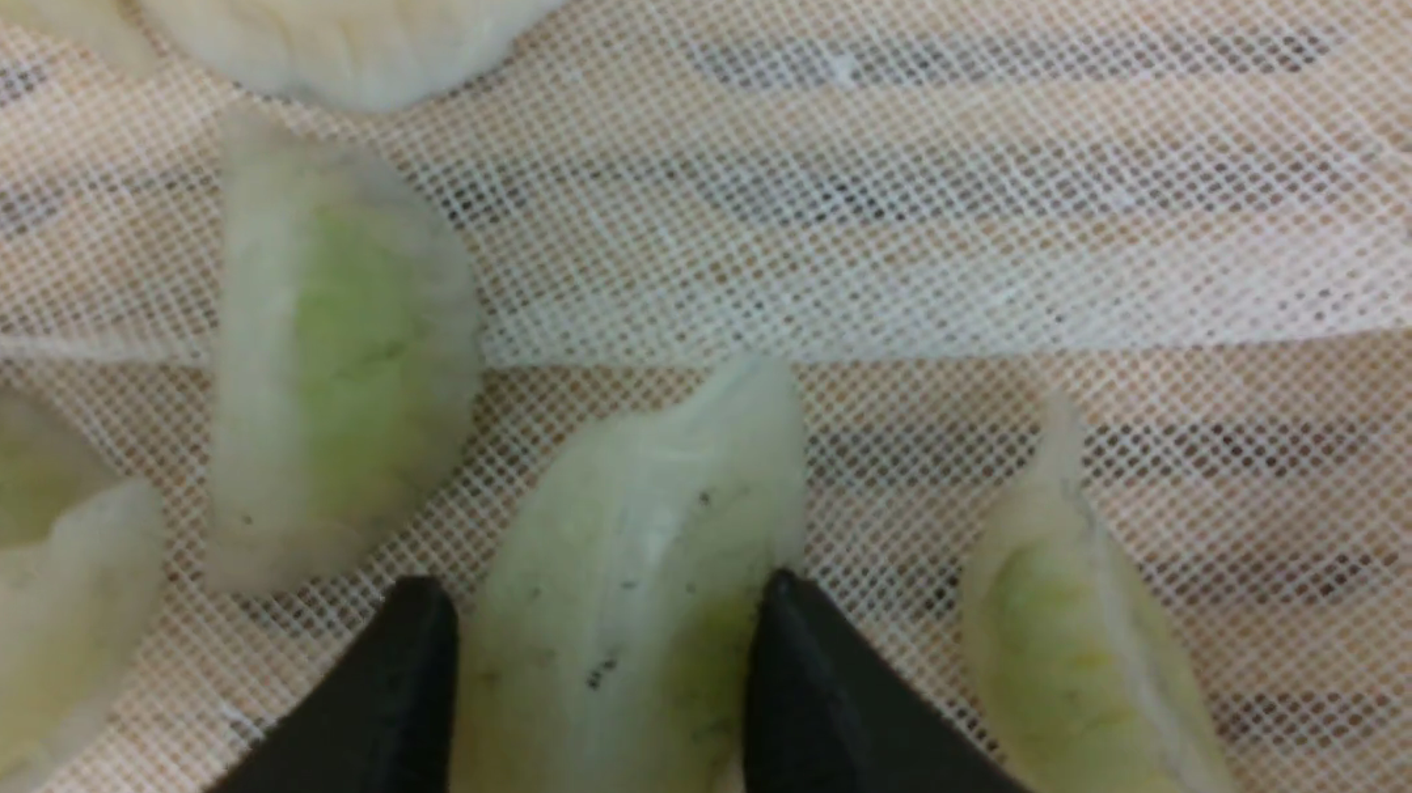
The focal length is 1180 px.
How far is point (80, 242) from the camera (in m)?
0.13
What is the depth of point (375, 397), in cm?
10.6
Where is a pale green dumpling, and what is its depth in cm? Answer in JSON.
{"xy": [349, 310], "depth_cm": 10.5}
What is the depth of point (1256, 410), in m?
0.12
